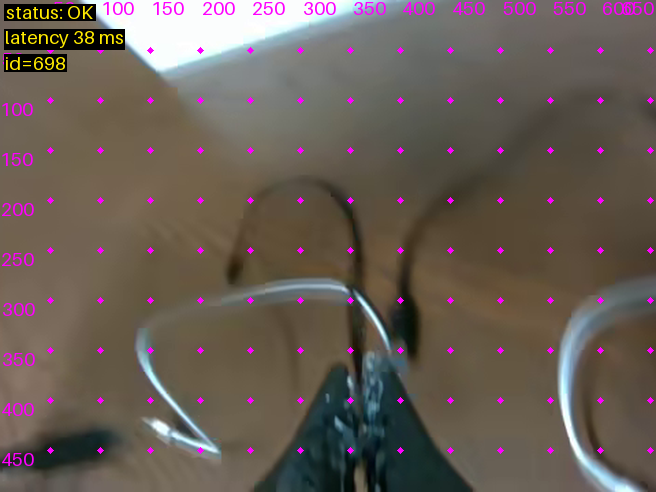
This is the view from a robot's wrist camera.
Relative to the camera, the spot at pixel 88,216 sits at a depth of 29.6 inches.
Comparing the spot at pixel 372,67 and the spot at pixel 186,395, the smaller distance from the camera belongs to the spot at pixel 186,395.
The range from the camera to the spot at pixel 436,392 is 9.5 inches.
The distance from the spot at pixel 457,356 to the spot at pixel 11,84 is 36.3 inches.
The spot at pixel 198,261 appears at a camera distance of 18.3 inches.
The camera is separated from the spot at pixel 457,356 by 9.7 inches.
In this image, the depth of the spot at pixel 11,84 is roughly 32.0 inches.
